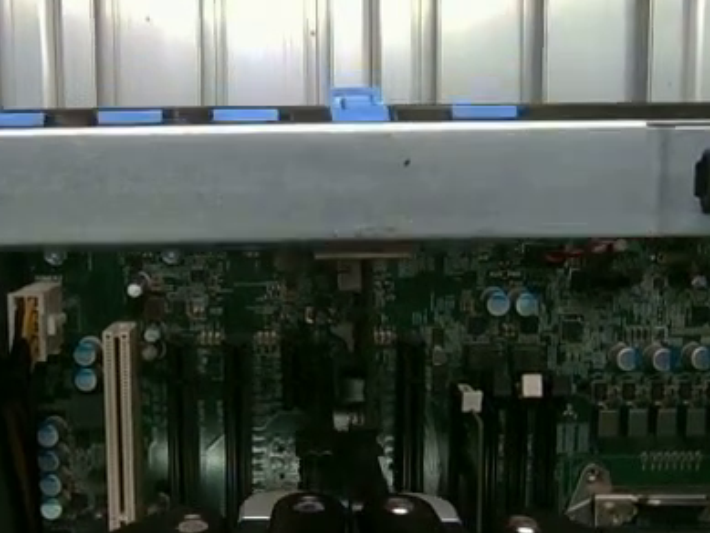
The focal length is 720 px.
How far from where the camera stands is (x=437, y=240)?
0.105 m

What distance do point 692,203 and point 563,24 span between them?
0.184 meters

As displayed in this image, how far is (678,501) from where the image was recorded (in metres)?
0.270

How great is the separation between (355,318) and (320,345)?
16mm

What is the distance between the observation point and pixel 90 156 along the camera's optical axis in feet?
0.326

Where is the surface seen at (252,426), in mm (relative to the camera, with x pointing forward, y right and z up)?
(261, -37, -58)

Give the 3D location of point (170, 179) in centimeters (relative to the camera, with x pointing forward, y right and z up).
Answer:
(10.1, -2.6, 1.2)

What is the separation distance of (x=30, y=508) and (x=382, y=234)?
21.2 centimetres

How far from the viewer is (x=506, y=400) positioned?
0.253m

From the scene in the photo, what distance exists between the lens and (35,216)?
0.328ft

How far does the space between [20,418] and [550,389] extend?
0.600ft

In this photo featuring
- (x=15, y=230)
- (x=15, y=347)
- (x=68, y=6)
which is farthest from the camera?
(x=68, y=6)

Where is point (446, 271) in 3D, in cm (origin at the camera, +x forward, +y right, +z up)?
(25.9, 3.2, -0.1)

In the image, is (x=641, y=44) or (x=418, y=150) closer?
(x=418, y=150)

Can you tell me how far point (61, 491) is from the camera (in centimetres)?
25.6

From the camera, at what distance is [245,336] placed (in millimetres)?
257

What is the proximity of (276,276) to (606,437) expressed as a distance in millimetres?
130

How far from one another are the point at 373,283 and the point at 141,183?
0.533 feet

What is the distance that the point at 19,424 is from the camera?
24.1 cm

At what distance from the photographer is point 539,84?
10.73 inches

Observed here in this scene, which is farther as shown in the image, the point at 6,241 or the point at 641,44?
the point at 641,44

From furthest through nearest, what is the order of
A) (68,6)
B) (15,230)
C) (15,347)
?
(68,6) > (15,347) > (15,230)

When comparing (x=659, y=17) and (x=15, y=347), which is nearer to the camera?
(x=15, y=347)
